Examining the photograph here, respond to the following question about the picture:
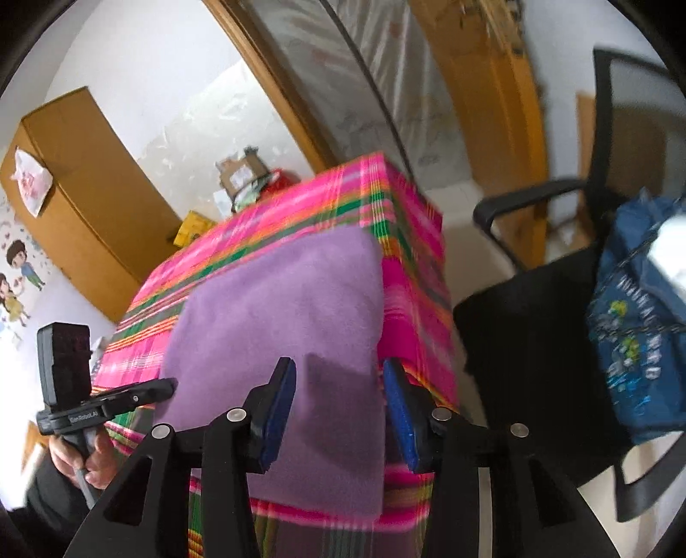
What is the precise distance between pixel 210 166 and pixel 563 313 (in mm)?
1622

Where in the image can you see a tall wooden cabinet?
[82,189]

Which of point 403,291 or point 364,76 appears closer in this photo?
point 403,291

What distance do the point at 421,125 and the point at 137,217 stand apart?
5.730 feet

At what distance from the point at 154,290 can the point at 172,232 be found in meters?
1.13

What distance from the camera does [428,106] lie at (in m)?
1.17

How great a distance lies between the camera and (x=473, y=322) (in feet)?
1.53

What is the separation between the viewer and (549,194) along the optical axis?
0.36 m

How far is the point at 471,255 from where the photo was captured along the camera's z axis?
1.11 meters

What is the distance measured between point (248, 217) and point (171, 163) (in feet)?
4.08

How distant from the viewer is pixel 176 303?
0.41 m

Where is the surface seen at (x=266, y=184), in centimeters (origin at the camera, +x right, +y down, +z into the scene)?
(-36.0, -52.5, 114.6)

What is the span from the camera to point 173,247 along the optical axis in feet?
4.58

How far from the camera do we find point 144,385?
18.6 centimetres

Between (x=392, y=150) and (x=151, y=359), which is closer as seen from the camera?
(x=151, y=359)

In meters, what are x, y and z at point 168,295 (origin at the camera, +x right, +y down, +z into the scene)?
(-0.358, 0.000, 0.459)

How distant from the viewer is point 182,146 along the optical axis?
1.11 meters

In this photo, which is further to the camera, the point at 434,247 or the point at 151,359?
the point at 434,247

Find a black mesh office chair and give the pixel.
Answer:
(553, 344)

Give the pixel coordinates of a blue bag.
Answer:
(635, 335)

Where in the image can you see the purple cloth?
(279, 326)
